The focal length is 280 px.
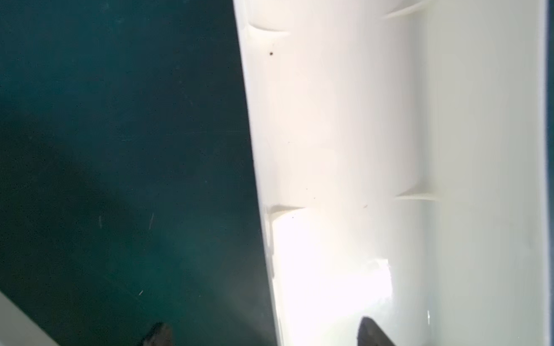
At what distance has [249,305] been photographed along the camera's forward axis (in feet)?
0.529

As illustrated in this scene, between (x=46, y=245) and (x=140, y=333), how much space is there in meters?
0.072

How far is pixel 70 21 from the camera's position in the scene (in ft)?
0.452

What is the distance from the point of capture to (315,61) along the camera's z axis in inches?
5.58

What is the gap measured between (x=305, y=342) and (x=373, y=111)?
12.5cm

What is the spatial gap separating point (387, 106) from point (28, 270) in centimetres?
21.7

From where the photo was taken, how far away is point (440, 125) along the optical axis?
0.147m

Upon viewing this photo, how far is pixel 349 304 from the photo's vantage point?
0.530 ft

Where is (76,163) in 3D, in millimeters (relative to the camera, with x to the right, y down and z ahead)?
(-111, -5, 149)

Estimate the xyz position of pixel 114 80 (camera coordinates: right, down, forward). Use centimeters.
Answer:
(-8.6, -4.6, 14.3)

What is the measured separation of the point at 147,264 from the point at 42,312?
71mm

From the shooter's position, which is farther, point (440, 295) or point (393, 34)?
point (440, 295)

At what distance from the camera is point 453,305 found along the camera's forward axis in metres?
0.162

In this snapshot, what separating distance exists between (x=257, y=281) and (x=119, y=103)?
0.386 feet

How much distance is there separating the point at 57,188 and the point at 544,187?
259 mm

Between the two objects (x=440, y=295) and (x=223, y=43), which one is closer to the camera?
(x=223, y=43)

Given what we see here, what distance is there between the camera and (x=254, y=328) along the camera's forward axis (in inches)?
6.43

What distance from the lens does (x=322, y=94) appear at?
144mm

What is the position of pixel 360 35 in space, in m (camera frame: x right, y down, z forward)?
(0.041, -0.063, 0.140)

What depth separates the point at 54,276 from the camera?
158 mm
